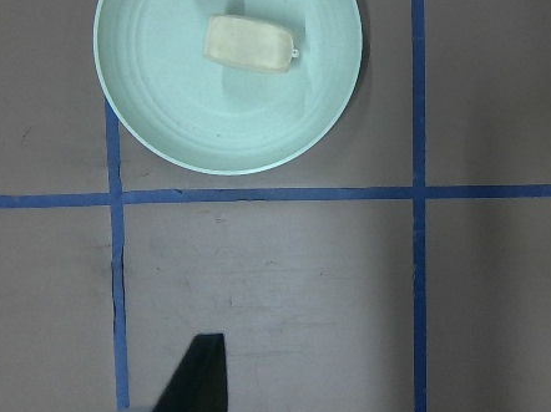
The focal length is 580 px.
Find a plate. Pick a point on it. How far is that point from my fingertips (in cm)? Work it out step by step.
Where the fingertips would meet: at (398, 346), depth ~ 16.0 cm
Plate: at (239, 118), depth ~ 45.4 cm
Ahead = object depth - fingertip depth = 45.4 - 16.0 = 29.4 cm
Right of the fingertips ~ -10.2 cm
Down from the fingertips ~ -7.4 cm
Distance = sqrt(ahead**2 + right**2 + down**2) = sqrt(29.4**2 + (-10.2)**2 + (-7.4)**2) = 32.0 cm
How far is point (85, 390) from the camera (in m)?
0.47
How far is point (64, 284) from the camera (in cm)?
46.4
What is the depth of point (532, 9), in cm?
45.1
